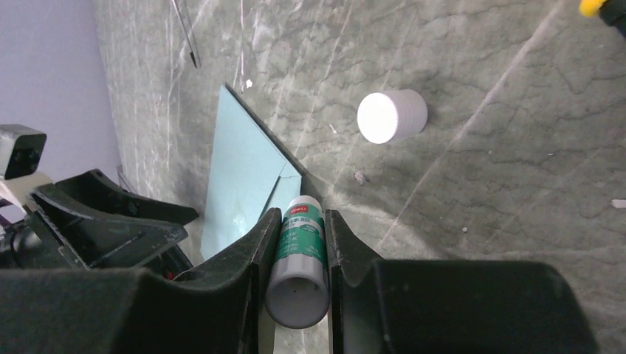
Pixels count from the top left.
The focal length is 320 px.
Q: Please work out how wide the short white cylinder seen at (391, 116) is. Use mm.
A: about 19 mm
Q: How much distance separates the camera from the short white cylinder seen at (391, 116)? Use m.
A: about 0.117 m
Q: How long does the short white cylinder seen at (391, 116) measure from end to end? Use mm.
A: about 28 mm
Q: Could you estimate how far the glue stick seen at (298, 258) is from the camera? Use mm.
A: about 101 mm
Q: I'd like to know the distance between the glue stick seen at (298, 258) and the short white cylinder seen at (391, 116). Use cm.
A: about 6.0 cm
